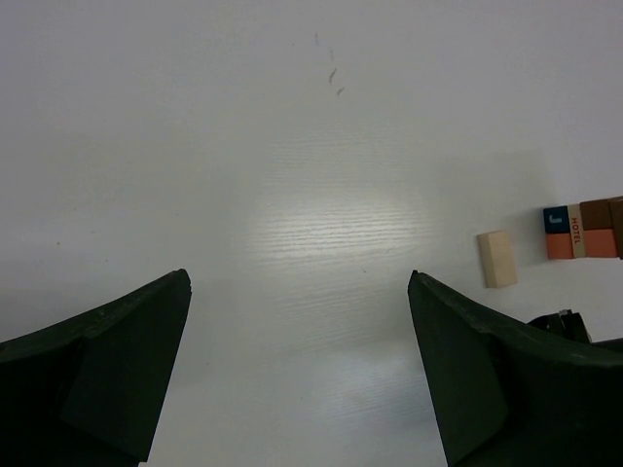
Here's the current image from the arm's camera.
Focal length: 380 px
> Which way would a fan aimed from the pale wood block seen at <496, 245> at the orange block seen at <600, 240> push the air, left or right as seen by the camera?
right
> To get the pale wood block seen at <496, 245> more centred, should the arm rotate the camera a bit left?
no
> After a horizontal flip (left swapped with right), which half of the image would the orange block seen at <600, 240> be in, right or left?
left
